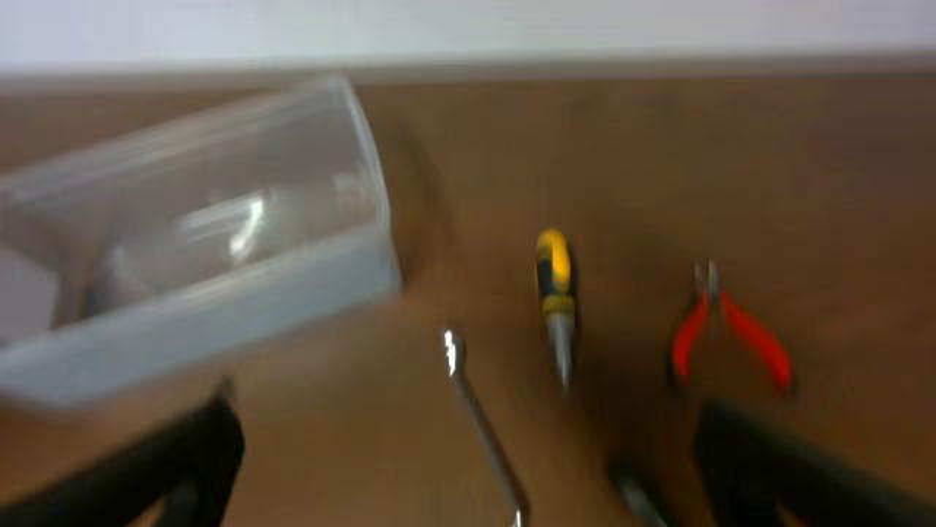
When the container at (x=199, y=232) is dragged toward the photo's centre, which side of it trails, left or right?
Left.
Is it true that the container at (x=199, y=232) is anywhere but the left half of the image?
No.
